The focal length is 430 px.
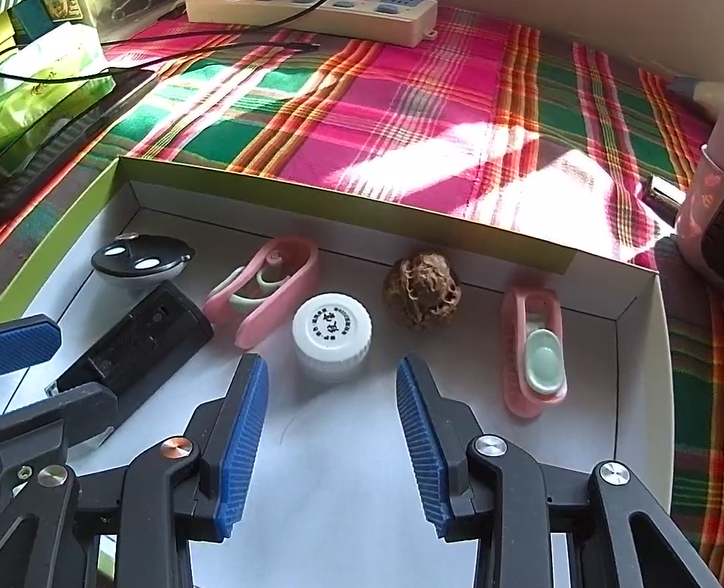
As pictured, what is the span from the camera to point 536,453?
5.31 inches

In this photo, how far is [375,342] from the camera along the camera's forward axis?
15.9 centimetres

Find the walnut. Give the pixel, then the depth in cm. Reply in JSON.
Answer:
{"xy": [422, 290], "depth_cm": 14.1}

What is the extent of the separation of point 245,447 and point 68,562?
49 millimetres

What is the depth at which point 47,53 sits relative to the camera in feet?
0.770

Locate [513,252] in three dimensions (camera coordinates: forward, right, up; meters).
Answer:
(0.150, 0.056, 0.015)

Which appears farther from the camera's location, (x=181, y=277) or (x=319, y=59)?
(x=319, y=59)

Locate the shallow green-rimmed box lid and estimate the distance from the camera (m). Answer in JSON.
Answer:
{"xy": [636, 349], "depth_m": 0.140}

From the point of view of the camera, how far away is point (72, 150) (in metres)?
0.220

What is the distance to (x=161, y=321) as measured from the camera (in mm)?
138

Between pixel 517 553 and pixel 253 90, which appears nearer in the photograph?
pixel 517 553

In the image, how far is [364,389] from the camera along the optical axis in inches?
5.85

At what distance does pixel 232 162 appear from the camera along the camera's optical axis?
0.216 m

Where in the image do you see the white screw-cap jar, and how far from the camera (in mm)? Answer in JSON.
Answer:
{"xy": [332, 326], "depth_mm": 141}

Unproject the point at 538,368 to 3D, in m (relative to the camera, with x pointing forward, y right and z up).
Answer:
(0.130, 0.058, -0.025)

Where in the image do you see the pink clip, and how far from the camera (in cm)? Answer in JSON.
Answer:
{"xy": [263, 290], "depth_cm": 15.5}

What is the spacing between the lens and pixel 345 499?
0.127 meters

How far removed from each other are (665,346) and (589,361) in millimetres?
38

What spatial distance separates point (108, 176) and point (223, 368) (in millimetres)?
105

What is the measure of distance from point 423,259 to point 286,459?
83 millimetres

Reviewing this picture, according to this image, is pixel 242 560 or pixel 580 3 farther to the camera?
pixel 580 3
